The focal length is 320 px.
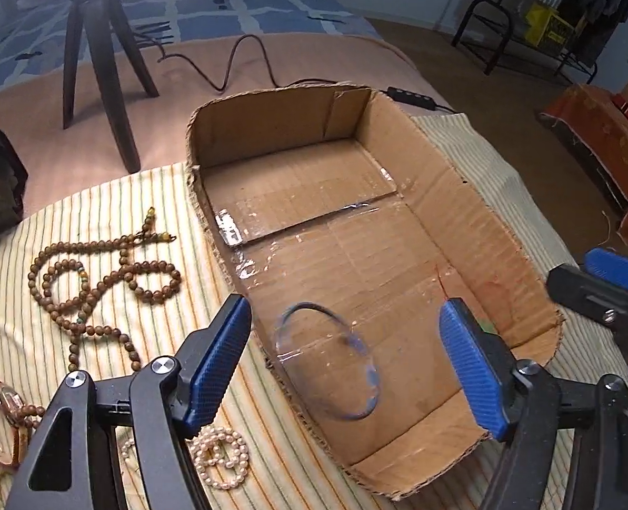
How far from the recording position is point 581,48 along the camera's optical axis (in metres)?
1.315

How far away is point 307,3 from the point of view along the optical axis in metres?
0.570

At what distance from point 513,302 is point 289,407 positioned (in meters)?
0.170

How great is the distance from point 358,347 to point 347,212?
0.347 feet

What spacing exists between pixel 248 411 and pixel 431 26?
85.23 inches

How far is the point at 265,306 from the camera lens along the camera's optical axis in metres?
0.204

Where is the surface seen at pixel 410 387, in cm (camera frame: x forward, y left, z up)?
(19.1, -6.0, -8.7)

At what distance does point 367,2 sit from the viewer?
133.7cm

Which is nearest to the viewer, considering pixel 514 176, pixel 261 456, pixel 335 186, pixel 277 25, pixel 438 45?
pixel 261 456

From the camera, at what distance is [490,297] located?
22.1 centimetres

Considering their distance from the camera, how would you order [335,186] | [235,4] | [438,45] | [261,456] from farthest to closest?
[438,45] → [235,4] → [335,186] → [261,456]

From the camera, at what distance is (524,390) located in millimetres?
63

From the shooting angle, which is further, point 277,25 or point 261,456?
point 277,25

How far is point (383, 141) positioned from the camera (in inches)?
10.66

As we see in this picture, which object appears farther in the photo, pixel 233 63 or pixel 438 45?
pixel 438 45

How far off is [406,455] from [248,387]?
98mm

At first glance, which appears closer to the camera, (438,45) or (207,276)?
(207,276)

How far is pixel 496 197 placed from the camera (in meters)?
0.302

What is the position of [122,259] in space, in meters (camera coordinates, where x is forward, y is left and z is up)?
(0.198, 0.133, -0.006)

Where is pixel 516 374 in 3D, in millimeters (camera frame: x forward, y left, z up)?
(68, -51, -33)

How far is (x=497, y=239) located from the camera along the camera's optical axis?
0.205m

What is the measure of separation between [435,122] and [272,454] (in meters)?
0.381

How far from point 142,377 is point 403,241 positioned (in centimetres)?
21.7
